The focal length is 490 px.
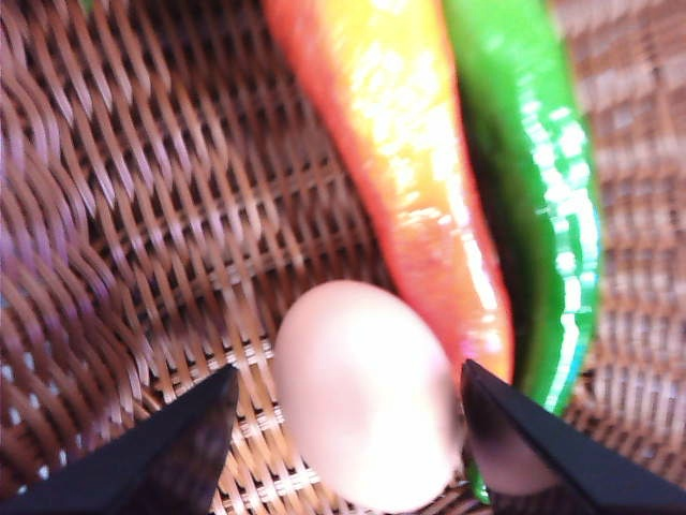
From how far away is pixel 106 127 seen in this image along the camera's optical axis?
0.128 meters

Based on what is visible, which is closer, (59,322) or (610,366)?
(59,322)

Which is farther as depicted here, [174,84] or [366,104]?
[174,84]

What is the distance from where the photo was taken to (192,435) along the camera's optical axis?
9.4 centimetres

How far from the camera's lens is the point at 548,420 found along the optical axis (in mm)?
93

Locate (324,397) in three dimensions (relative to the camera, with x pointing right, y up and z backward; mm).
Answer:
(-8, -32, -113)

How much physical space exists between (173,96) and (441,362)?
0.099 m

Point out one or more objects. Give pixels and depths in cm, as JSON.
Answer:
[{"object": "pale egg", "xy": [363, 398], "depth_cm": 11.0}]

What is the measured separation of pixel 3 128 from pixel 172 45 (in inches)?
1.79

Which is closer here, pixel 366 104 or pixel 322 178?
pixel 366 104

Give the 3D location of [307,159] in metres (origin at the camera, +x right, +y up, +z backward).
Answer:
(-0.015, 0.029, -0.142)

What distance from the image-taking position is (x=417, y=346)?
0.118 metres

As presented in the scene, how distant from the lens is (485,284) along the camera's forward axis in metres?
0.129

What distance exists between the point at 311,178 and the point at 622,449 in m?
0.146

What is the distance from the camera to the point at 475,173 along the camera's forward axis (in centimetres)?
13.7

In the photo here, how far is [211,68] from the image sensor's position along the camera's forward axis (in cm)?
13.3

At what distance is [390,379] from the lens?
0.112 meters

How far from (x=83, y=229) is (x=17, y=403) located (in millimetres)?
48
